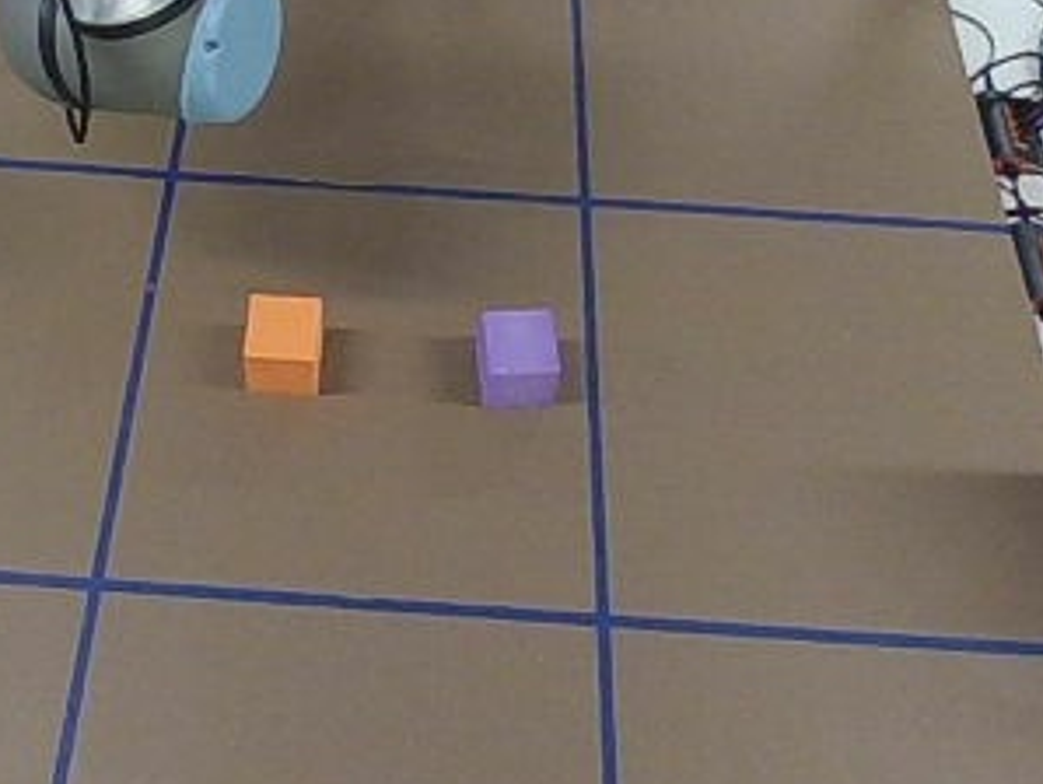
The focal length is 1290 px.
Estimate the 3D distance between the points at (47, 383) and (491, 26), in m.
0.59
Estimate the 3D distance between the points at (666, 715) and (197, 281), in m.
0.54
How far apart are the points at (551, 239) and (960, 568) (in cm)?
43.3
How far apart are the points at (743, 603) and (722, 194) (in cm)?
40.0
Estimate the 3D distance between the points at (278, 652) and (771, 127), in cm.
70.4
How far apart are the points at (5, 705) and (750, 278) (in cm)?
73.3
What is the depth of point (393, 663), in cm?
98.4
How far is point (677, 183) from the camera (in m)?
1.25
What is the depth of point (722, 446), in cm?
108.7
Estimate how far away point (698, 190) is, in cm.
124.2
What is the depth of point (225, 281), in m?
1.18
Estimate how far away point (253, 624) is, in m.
1.00
